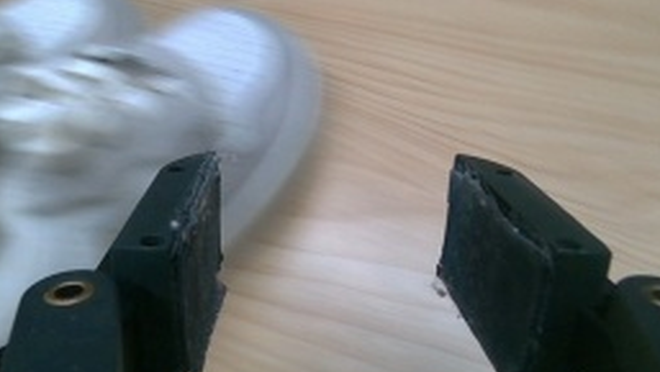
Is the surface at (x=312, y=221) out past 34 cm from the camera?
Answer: No.
